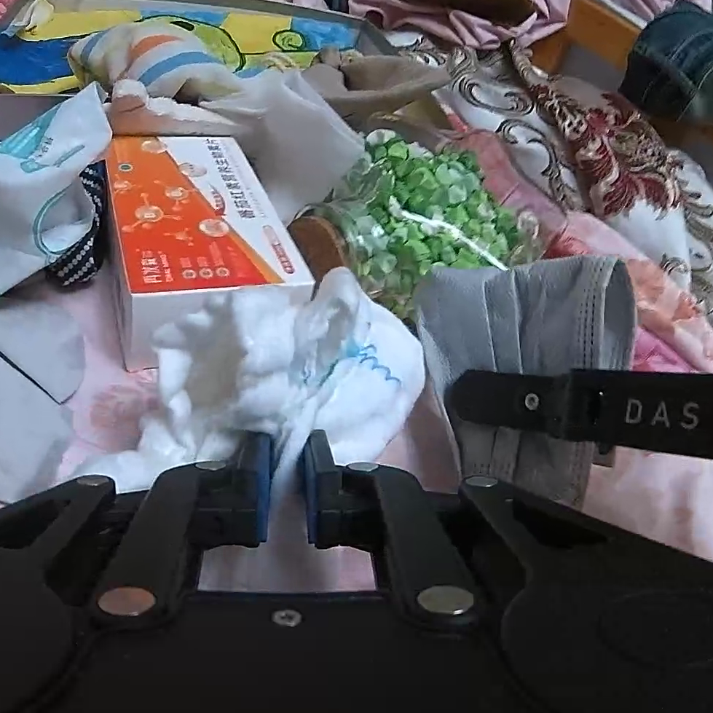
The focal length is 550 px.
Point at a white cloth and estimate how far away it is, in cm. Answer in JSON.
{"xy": [274, 365], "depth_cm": 14.0}
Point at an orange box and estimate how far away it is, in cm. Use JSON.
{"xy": [198, 227], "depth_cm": 23.2}
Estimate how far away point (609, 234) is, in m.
0.337
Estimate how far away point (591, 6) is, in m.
0.485
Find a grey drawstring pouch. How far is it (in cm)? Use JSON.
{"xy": [558, 315], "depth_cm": 17.4}
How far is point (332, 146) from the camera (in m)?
0.276
